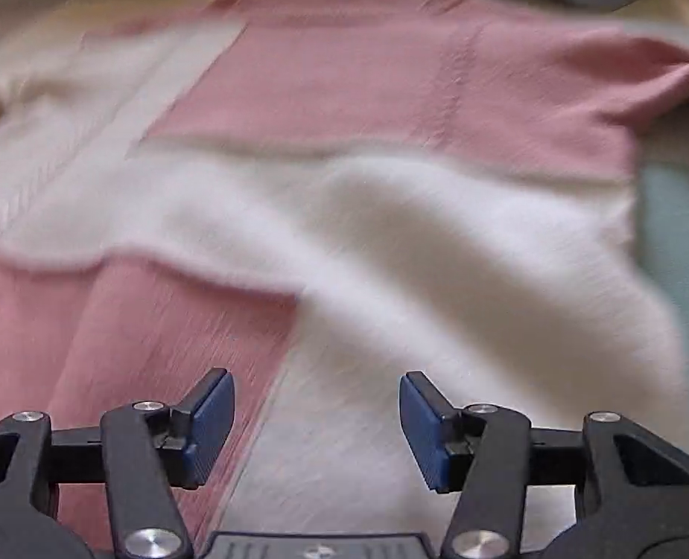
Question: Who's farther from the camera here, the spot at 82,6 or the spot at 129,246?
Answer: the spot at 82,6

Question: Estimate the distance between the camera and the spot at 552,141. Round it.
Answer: about 26 cm

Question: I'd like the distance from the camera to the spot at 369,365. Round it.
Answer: about 19 cm

